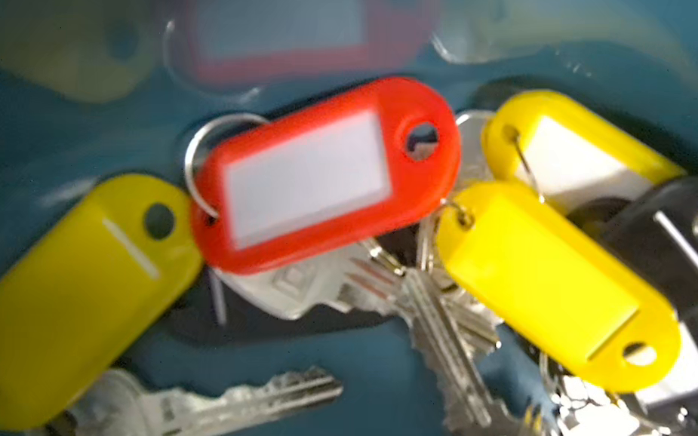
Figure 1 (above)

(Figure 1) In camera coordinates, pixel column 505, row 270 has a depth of 8 centimeters.
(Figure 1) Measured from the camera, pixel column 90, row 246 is 10 centimeters away.
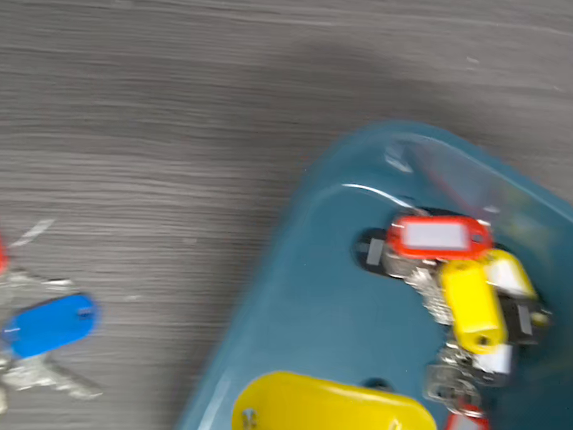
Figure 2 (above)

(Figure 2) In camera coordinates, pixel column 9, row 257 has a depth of 21 centimeters.
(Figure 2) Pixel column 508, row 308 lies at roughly 23 centimeters from the camera.
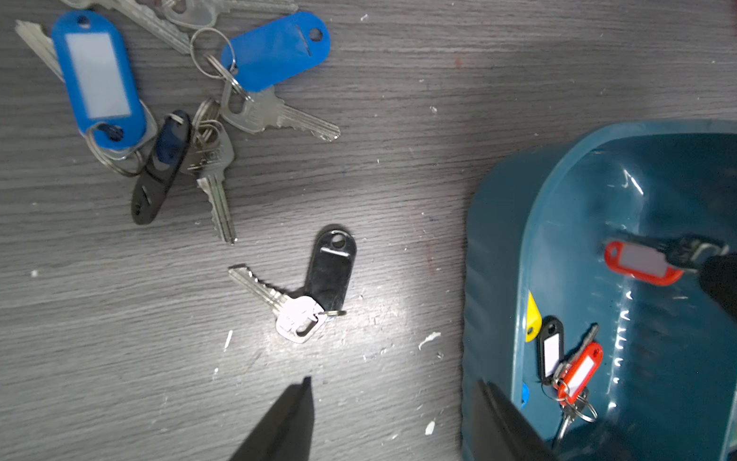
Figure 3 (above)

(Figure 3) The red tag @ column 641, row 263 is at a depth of 18 centimeters.
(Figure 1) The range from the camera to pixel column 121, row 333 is 10 centimeters.
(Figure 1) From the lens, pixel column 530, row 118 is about 8 centimeters away.
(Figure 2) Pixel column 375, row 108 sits 25 centimeters from the camera.
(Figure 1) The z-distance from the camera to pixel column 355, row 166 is 8 centimeters.
